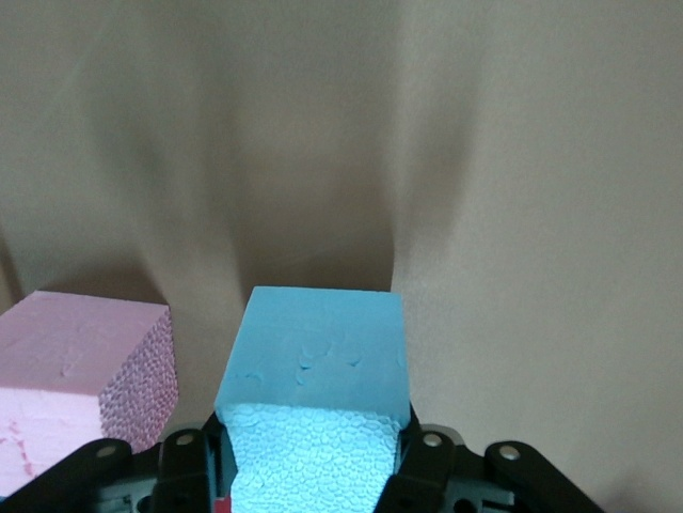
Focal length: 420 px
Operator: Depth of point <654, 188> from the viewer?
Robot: Its depth is about 161 mm.
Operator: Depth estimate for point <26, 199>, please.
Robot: 171 mm or so.
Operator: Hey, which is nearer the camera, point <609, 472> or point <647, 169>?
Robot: Point <647, 169> is the nearer one.
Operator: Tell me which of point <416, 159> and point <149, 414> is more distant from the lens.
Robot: Point <149, 414> is the farther one.
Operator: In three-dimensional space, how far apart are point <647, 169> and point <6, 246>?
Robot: Looks like 268 mm.
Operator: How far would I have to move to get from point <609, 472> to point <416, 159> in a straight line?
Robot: Somewhere around 213 mm.
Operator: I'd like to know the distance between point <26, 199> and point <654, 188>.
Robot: It comes to 255 mm.
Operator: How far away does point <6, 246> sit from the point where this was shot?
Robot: The camera is 181 mm from point <6, 246>.
